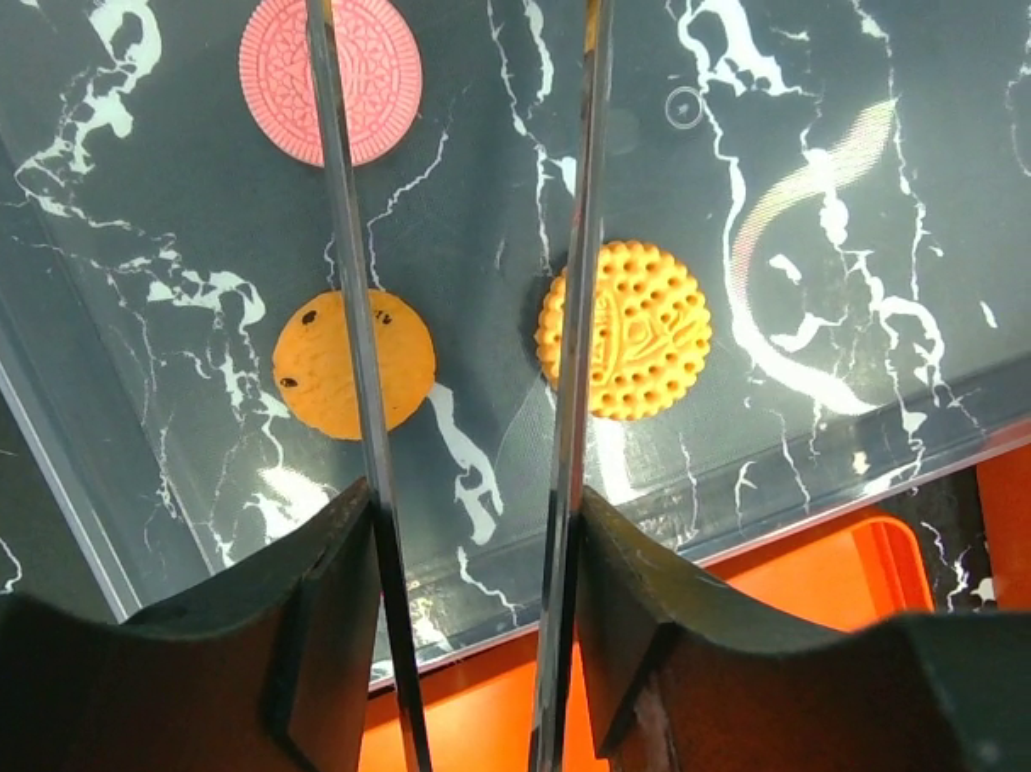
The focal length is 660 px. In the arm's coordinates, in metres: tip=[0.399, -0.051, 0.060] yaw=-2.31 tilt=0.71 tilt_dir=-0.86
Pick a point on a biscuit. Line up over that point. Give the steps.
Biscuit: at (624, 331)
Going straight down, the gripper lands at: (466, 451)
Offset right in the picture ≈ 0.041 m
Offset up in the picture ≈ 0.036 m
Picture right, in the arm's axes = (cos(yaw), sin(yaw)) = (cos(-2.31), sin(-2.31)) = (-0.674, -0.739)
Picture up, in the arm's axes = (-sin(yaw), cos(yaw)) = (0.739, -0.674)
Move = offset right × picture right + offset up × picture up = 0.041 × (-0.674, -0.739) + 0.036 × (0.739, -0.674) = (-0.001, -0.055) m
Target = tip + move = (0.399, -0.051) + (-0.001, -0.055) = (0.398, -0.106) m
Distance to move = √((-0.001)² + (-0.055)²) = 0.055 m
Already lined up (within 0.02 m)? 0.055 ≥ 0.02, so no
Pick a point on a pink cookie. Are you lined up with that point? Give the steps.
Pink cookie: at (381, 82)
Going straight down, the gripper lands at: (466, 451)
Offset right in the picture ≈ -0.024 m
Offset up in the picture ≈ 0.099 m
Picture right, in the arm's axes = (cos(yaw), sin(yaw)) = (cos(-2.31), sin(-2.31)) = (-0.674, -0.739)
Picture up, in the arm's axes = (-sin(yaw), cos(yaw)) = (0.739, -0.674)
Move = offset right × picture right + offset up × picture up = -0.024 × (-0.674, -0.739) + 0.099 × (0.739, -0.674) = (0.089, -0.049) m
Target = tip + move = (0.399, -0.051) + (0.089, -0.049) = (0.488, -0.100) m
Distance to move = √(0.089² + (-0.049)²) = 0.102 m
Lined up (within 0.02 m)? 0.102 ≥ 0.02, so no
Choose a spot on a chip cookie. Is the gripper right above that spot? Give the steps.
Chip cookie: at (315, 360)
Going straight down, the gripper lands at: (466, 451)
Offset right in the picture ≈ -0.041 m
Offset up in the picture ≈ 0.027 m
Picture right, in the arm's axes = (cos(yaw), sin(yaw)) = (cos(-2.31), sin(-2.31)) = (-0.674, -0.739)
Picture up, in the arm's axes = (-sin(yaw), cos(yaw)) = (0.739, -0.674)
Move = offset right × picture right + offset up × picture up = -0.041 × (-0.674, -0.739) + 0.027 × (0.739, -0.674) = (0.048, 0.012) m
Target = tip + move = (0.399, -0.051) + (0.048, 0.012) = (0.447, -0.039) m
Distance to move = √(0.048² + 0.012²) = 0.049 m
Lined up (within 0.02 m)? 0.049 ≥ 0.02, so no
